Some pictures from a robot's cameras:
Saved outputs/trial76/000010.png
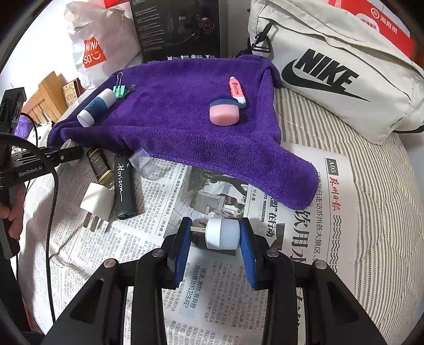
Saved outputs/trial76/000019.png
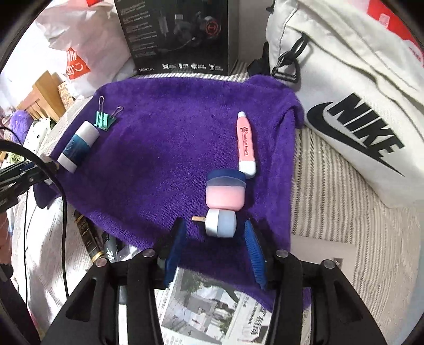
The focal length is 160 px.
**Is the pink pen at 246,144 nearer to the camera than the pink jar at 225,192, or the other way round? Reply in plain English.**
The pink jar is the nearer one.

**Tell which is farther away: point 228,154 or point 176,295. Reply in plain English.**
Point 228,154 is deeper.

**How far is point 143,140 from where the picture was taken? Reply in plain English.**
19.0 centimetres, roughly.

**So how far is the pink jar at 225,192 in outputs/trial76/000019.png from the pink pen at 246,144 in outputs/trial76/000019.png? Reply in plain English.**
5.9 centimetres or so.

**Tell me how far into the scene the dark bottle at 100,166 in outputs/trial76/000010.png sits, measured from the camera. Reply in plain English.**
That's 15.5 centimetres.

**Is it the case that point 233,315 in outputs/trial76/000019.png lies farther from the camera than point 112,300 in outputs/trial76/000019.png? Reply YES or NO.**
YES

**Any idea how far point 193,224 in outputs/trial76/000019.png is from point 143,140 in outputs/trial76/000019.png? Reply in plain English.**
I get 12.5 centimetres.

